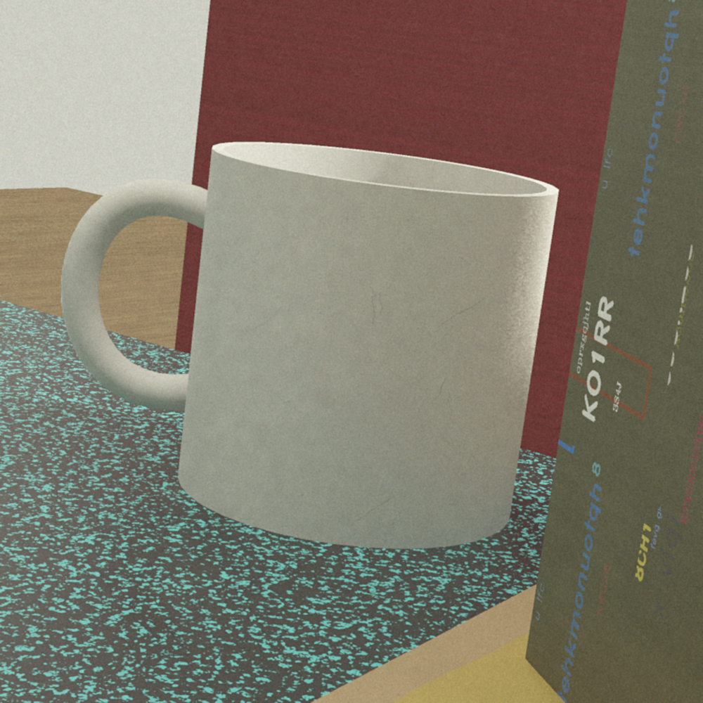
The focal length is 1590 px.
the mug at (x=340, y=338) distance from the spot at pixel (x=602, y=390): 0.097 m
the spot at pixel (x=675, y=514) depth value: 0.267 m
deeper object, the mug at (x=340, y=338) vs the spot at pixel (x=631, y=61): The mug at (x=340, y=338)
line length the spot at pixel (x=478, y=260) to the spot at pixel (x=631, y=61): 0.097 m
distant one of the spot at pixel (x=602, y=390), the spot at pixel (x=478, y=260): The spot at pixel (x=478, y=260)
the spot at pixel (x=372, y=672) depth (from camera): 0.309 m
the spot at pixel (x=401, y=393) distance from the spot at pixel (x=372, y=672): 0.091 m
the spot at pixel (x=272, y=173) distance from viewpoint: 0.380 m
